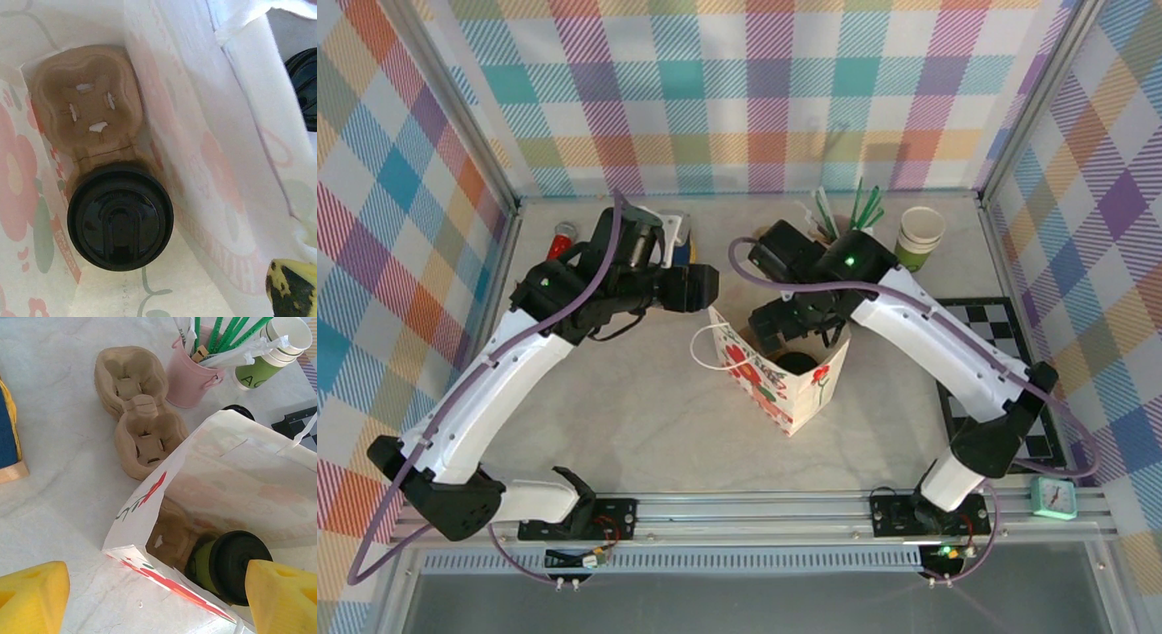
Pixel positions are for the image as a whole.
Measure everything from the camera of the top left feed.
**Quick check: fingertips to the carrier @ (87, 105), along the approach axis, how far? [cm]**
25.9 cm along the approach axis.

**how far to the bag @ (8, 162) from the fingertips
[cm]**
approx 14.0 cm

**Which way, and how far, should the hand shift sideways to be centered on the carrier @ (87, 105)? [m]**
0.047 m to the left, approximately.

